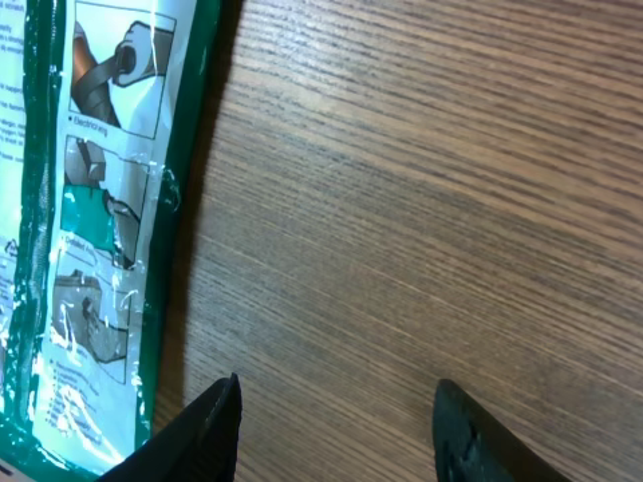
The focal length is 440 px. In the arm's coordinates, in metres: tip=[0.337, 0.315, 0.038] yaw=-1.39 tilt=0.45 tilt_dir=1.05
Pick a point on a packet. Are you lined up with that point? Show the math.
Packet: at (55, 263)
Going straight down, the gripper lands at: (388, 329)
Error right in the picture ≈ -0.138 m
Error up in the picture ≈ 0.012 m
Picture right, in the arm's axes = (cos(yaw), sin(yaw)) = (cos(-1.39), sin(-1.39)) = (0.180, -0.984)
Picture up, in the arm's axes = (-sin(yaw), cos(yaw)) = (0.984, 0.180)
Move = error right × picture right + error up × picture up = -0.138 × (0.180, -0.984) + 0.012 × (0.984, 0.180) = (-0.013, 0.138) m
Target = tip + move = (0.337, 0.315) + (-0.013, 0.138) = (0.324, 0.453) m
Length of the move = √((-0.013)² + 0.138²) = 0.139 m
Lined up (within 0.02 m)? 0.139 ≥ 0.02, so no
